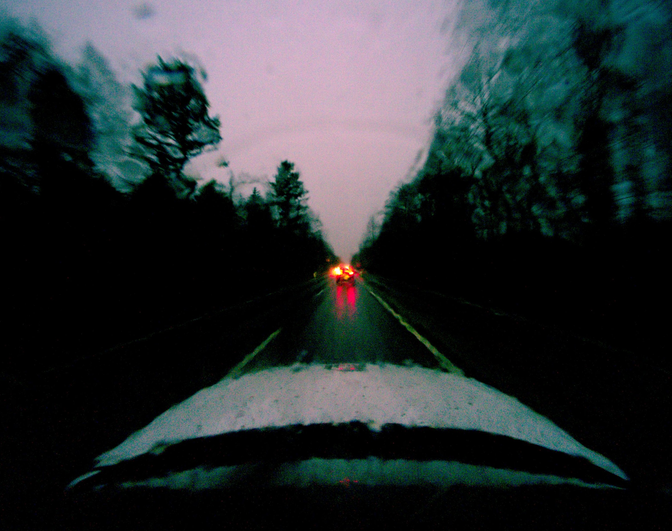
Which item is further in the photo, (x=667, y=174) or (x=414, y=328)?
(x=667, y=174)

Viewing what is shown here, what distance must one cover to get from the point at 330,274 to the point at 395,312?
15.3 metres

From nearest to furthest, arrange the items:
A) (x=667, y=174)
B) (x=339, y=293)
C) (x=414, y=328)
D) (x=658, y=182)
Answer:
(x=414, y=328), (x=667, y=174), (x=658, y=182), (x=339, y=293)

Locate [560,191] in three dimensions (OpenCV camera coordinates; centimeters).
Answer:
(1009, -325, 1131)

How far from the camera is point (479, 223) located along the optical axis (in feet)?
59.3

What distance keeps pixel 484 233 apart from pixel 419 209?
12.5 metres

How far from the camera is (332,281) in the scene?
23538mm

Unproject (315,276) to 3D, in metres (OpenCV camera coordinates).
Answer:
(-3.78, 2.15, 49.80)

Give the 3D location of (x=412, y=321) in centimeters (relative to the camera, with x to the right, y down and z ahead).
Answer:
(209, 152, 694)

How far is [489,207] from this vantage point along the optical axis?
783 inches

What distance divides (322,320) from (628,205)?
1218 centimetres

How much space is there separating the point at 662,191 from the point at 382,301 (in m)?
9.42

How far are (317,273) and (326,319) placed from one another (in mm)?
42203

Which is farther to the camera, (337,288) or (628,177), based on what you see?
(337,288)

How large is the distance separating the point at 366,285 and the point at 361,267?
28.0 m

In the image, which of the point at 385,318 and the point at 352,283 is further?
the point at 352,283

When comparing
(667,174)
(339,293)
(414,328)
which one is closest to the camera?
(414,328)

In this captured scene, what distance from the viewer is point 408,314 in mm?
8586

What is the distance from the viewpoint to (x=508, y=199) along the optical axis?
534 inches

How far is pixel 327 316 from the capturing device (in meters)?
7.96

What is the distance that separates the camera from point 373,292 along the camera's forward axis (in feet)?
53.3

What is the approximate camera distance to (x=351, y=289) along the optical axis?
2341 centimetres

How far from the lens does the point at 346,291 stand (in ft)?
77.1
